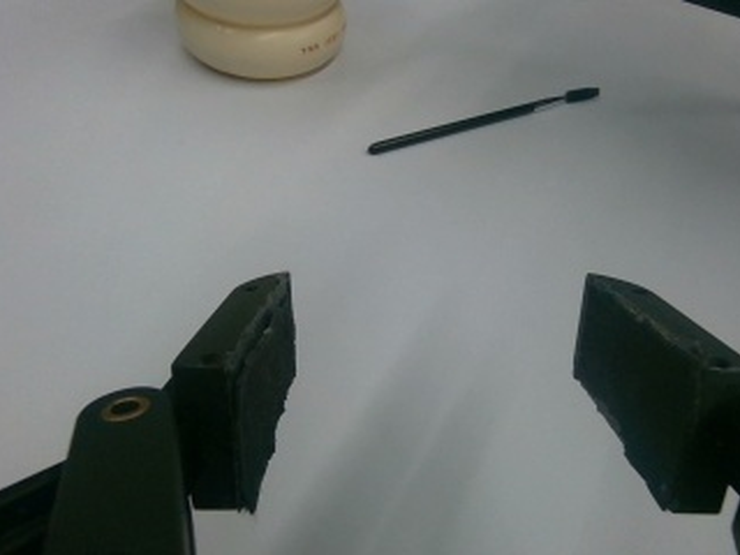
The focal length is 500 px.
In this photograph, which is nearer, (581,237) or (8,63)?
(581,237)

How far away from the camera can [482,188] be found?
261mm

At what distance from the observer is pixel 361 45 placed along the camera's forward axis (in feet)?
1.099

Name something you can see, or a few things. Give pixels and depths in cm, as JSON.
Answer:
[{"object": "thin black brush", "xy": [482, 119], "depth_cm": 29.1}, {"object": "holder", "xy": [260, 35], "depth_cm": 27.8}]

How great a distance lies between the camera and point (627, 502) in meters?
0.171

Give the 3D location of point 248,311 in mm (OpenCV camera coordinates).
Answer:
(-20, 6, 85)

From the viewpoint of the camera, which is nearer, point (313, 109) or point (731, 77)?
point (313, 109)

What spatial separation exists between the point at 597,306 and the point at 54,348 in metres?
0.189

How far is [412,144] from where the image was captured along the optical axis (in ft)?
0.911

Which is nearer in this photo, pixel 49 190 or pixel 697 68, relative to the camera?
pixel 49 190

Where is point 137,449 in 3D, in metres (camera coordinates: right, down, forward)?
(-0.027, 0.020, 0.061)

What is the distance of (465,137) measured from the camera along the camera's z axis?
285mm

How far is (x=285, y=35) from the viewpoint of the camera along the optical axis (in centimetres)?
27.9

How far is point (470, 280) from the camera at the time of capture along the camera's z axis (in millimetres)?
225

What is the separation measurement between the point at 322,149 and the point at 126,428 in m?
0.223

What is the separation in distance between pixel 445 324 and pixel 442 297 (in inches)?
0.56

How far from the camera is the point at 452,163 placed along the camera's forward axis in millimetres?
272

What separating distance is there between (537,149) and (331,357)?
177 mm
